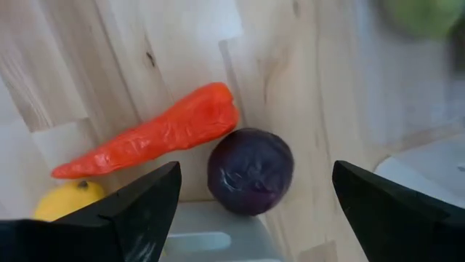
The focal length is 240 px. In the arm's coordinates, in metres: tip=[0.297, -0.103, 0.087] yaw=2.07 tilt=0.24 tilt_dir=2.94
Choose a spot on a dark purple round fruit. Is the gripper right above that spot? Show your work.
Dark purple round fruit: pixel (250, 171)
Spot straight below the gripper: (240, 148)
Error right in the picture: about 0.005 m
Error up in the picture: about -0.013 m
Picture right, in the arm's axes = (cos(yaw), sin(yaw)) = (cos(2.07), sin(2.07)) = (-0.479, 0.878)
Picture up, in the arm's axes = (-sin(yaw), cos(yaw)) = (-0.878, -0.479)
Move = error right * picture right + error up * picture up = 0.005 * (-0.479, 0.878) + (-0.013) * (-0.878, -0.479) = (0.009, 0.011) m
Target = tip + move = (0.297, -0.103) + (0.009, 0.011) = (0.306, -0.092) m
Distance to move = sqrt(0.009^2 + 0.011^2) = 0.014 m
Lined up (within 0.02 m)? 0.014 < 0.02, so yes
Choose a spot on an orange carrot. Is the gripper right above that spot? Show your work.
Orange carrot: pixel (152, 131)
Spot straight below the gripper: (240, 148)
Error right in the picture: about -0.058 m
Error up in the picture: about 0.010 m
Picture right, in the arm's axes = (cos(yaw), sin(yaw)) = (cos(2.07), sin(2.07)) = (-0.479, 0.878)
Picture up, in the arm's axes = (-sin(yaw), cos(yaw)) = (-0.878, -0.479)
Move = error right * picture right + error up * picture up = -0.058 * (-0.479, 0.878) + 0.010 * (-0.878, -0.479) = (0.019, -0.056) m
Target = tip + move = (0.297, -0.103) + (0.019, -0.056) = (0.316, -0.159) m
Distance to move = sqrt(0.019^2 + (-0.056)^2) = 0.059 m
Lined up (within 0.02 m)? 0.059 >= 0.02, so no
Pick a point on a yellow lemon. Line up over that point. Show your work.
Yellow lemon: pixel (69, 200)
Spot straight below the gripper: (240, 148)
Error right in the picture: about -0.115 m
Error up in the picture: about -0.035 m
Picture right, in the arm's axes = (cos(yaw), sin(yaw)) = (cos(2.07), sin(2.07)) = (-0.479, 0.878)
Picture up, in the arm's axes = (-sin(yaw), cos(yaw)) = (-0.878, -0.479)
Move = error right * picture right + error up * picture up = -0.115 * (-0.479, 0.878) + (-0.035) * (-0.878, -0.479) = (0.086, -0.084) m
Target = tip + move = (0.297, -0.103) + (0.086, -0.084) = (0.383, -0.187) m
Distance to move = sqrt(0.086^2 + (-0.084)^2) = 0.120 m
Lined up to begin with (within 0.02 m)? 0.120 >= 0.02, so no
